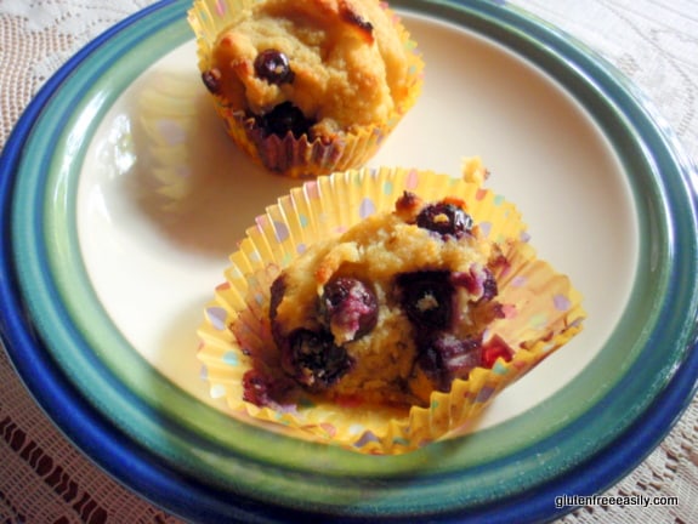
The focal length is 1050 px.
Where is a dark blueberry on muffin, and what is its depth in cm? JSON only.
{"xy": [315, 359], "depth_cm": 26.4}
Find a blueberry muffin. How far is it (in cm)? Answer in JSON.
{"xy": [390, 306], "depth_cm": 26.9}
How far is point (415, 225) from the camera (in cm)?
27.3
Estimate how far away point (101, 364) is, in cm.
27.1
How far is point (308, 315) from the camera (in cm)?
26.8
